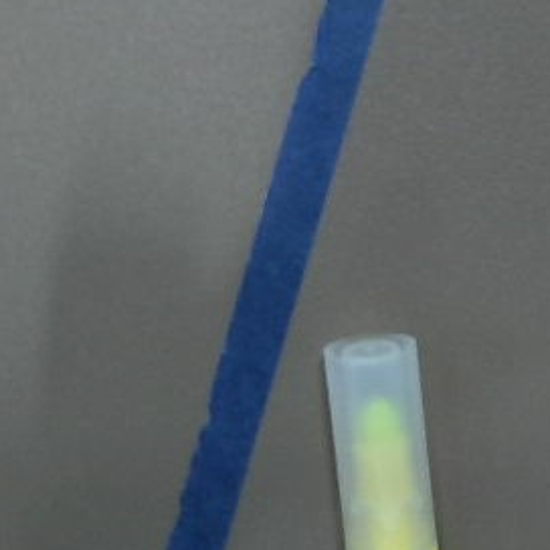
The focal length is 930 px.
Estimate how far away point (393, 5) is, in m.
0.160
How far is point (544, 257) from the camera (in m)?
0.164
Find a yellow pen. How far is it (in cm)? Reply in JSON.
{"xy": [373, 373], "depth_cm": 15.7}
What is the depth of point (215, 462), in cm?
16.6
